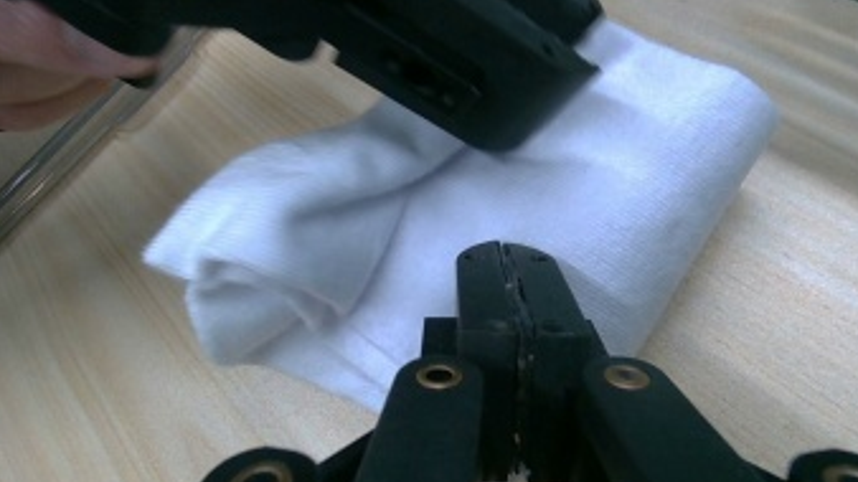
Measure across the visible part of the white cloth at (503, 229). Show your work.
Real span: about 10.5 cm
Opposite edges: (201, 341), (770, 131)
Span in the image = sqrt((770 - 201)^2 + (341 - 131)^2) = 607 px
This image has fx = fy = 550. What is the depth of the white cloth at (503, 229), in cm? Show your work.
Depth = focal length * real span / span in the image = 550 * 10.5 / 607 = 9.5 cm
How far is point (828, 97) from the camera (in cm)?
12.9
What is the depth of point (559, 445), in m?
0.074
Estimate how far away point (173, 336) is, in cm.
15.9
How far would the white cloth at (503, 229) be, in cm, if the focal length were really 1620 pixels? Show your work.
Depth = focal length * real span / span in the image = 1620 * 10.5 / 607 = 28.0 cm
